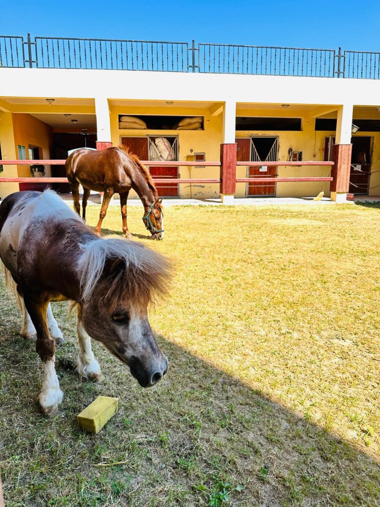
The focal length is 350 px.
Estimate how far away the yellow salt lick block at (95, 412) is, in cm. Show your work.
Endpoints: (83, 429), (115, 397)
Physical size ≈ 23.6 cm
Size in the image = sqrt((115 - 83)^2 + (429 - 397)^2) = 45 px
Depth = focal length * physical size / size in the image = 350 * 23.6 / 45 = 183.6 cm
